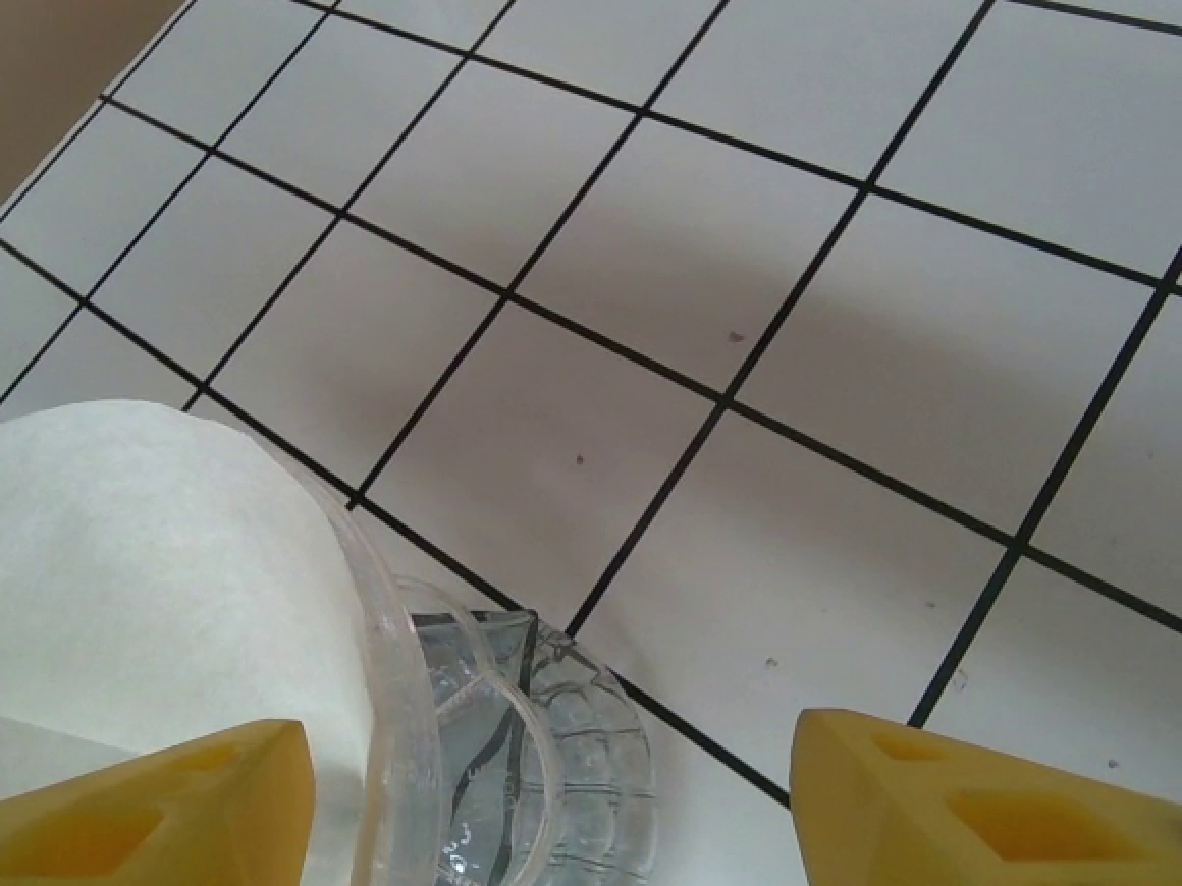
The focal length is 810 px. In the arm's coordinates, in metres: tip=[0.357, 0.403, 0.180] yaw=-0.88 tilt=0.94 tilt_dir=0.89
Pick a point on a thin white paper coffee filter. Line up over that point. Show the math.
Thin white paper coffee filter: at (104, 555)
Spot straight below the gripper: (694, 813)
Error right in the image: about -0.064 m
Error up in the image: about 0.029 m
Image right, in the arm's axes = (cos(yaw), sin(yaw)) = (cos(-0.88), sin(-0.88)) = (0.637, -0.771)
Image up, in the arm's axes = (-sin(yaw), cos(yaw)) = (0.771, 0.637)
Move = error right * image right + error up * image up = -0.064 * (0.637, -0.771) + 0.029 * (0.771, 0.637) = (-0.018, 0.068) m
New position = tip + move = (0.357, 0.403) + (-0.018, 0.068) = (0.339, 0.471) m
Length of the move = sqrt((-0.018)^2 + 0.068^2) = 0.070 m
Lined up before the move (within 0.02 m)? 0.070 >= 0.02, so no
